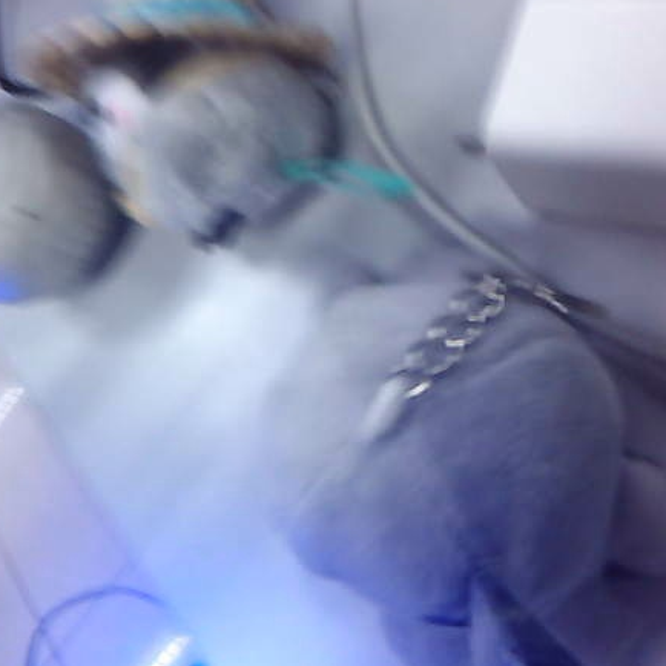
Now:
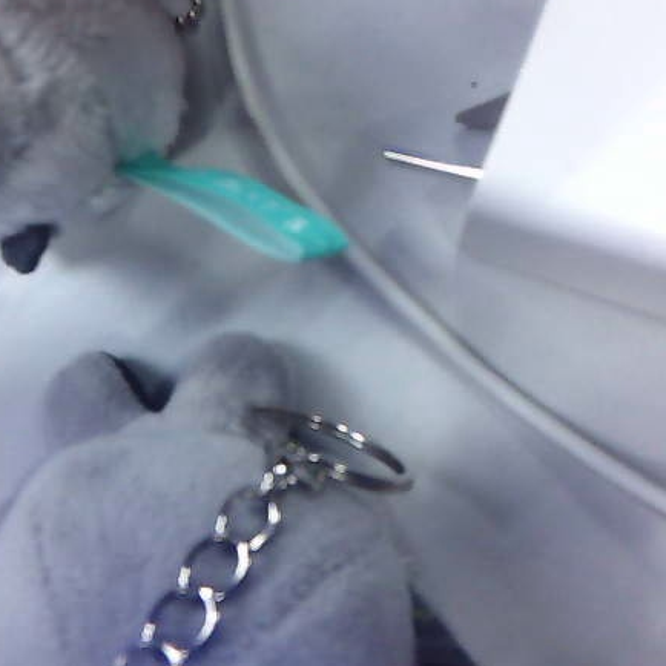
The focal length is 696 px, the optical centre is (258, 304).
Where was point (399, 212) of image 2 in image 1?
[486, 199]
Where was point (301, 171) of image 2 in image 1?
[414, 181]
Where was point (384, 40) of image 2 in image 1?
[468, 85]
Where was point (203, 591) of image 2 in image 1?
moved
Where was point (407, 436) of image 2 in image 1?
hidden
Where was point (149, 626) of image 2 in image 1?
moved
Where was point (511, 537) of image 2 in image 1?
hidden
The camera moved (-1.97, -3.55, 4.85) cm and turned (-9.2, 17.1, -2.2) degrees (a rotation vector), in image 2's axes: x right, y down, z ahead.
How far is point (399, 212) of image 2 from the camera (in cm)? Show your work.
In image 1: (486, 199)
Lens distortion: small
Without the rotation = (486, 199) rotated by (9.2, -17.1, 2.2) degrees = (280, 94)
Shift in x = 280 - 399 = -119 px
Pixels from centre = 280 - 258 = 22 px
Depth = (focal length * move right - pixels from centre * move ahead) / shift = (696 * (-1.97) - 22 * 4.85) / (-119) = (-1371.12 - 106.7) / (-119) = -1477.82 / (-119) = 12.4 cm
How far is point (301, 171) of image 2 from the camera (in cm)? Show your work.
In image 1: (414, 181)
Lens distortion: small
Without the rotation = (414, 181) rotated by (9.2, -17.1, 2.2) degrees = (212, 67)
Shift in y = 67 - 171 = -104 px
Pixels from centre = 67 - 304 = -237 px
Depth = (focal length * move down - pixels from centre * move ahead) / shift = (696 * (-3.55) - (-237) * 4.85) / (-104) = (-2470.8 - (-1149.45)) / (-104) = -1321.35 / (-104) = 12.7 cm
